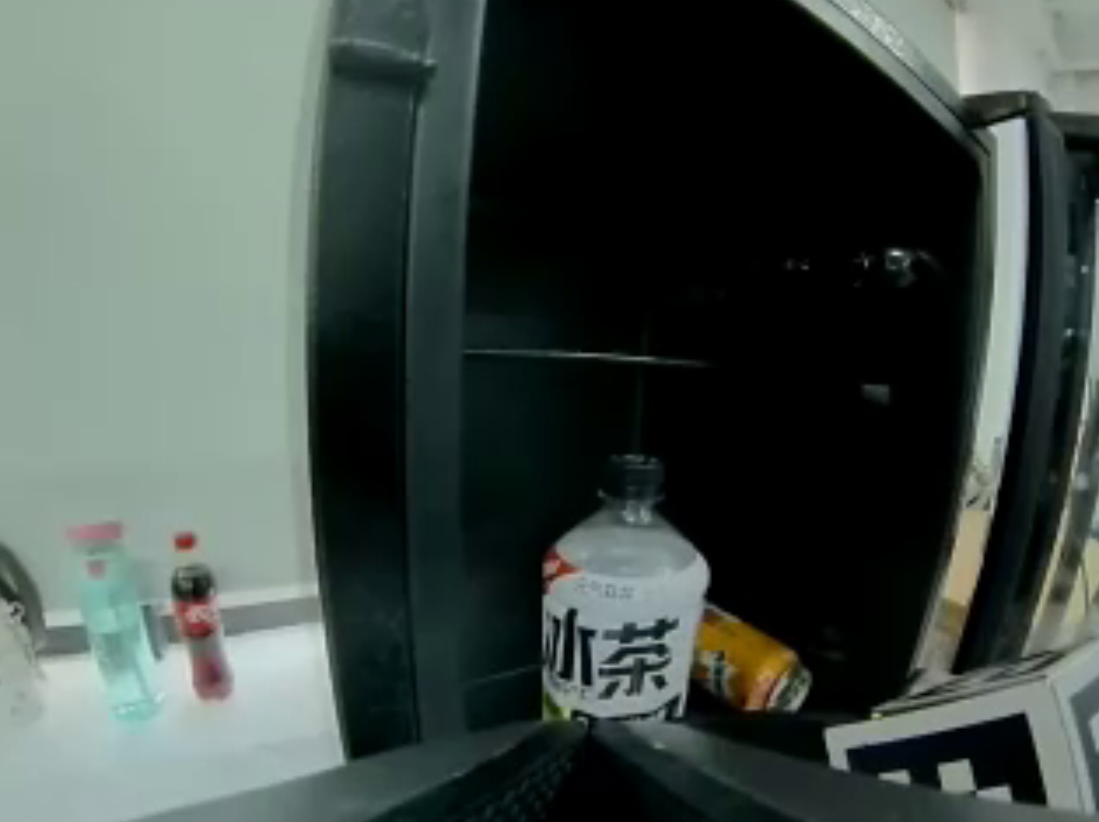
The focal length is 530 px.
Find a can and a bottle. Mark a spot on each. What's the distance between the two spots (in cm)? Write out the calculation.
Can: pixel (743, 669), depth ≈ 39.3 cm
Bottle: pixel (621, 613), depth ≈ 23.7 cm
Difference in the image plane ≈ 14.6 cm
Depth difference = 39.3 - 23.7 = 15.6 cm
Straight-line distance = √(difference in the image plane² + depth difference²) = √(14.6² + 15.6²) = 21.4 cm
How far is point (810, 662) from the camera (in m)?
0.407
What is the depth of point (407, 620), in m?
0.126
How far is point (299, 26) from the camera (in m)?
0.604
